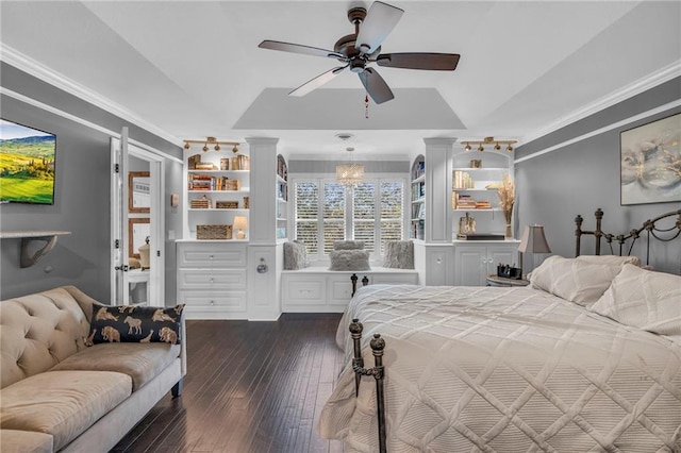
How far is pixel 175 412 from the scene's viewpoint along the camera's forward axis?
2.58 meters

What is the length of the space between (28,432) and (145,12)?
2625 mm

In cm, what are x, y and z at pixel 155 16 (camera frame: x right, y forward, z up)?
(-136, 257, 154)

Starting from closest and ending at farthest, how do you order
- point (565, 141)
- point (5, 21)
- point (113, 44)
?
point (5, 21), point (113, 44), point (565, 141)

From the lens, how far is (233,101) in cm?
405

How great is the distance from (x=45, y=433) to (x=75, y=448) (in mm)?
234

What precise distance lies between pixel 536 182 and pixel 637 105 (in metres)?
1.64

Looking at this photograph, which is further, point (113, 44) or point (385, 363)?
point (113, 44)

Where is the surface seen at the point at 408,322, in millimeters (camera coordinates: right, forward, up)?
(420, 2176, -598)

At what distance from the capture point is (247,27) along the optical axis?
2.93 m

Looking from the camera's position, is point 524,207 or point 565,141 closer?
point 565,141

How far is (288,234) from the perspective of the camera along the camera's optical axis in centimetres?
605

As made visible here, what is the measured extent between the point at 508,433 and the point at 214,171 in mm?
4841

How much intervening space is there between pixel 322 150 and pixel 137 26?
340 cm

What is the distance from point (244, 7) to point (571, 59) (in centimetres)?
266

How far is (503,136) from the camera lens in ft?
16.2

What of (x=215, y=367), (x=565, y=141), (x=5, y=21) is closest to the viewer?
(x=5, y=21)

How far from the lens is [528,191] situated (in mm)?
4855

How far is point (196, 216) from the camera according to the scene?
5.40 meters

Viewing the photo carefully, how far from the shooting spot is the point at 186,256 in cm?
503

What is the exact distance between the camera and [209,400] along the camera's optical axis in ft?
8.97

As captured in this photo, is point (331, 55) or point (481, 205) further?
point (481, 205)

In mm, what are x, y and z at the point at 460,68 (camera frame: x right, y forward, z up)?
(1207, 3529, 1593)
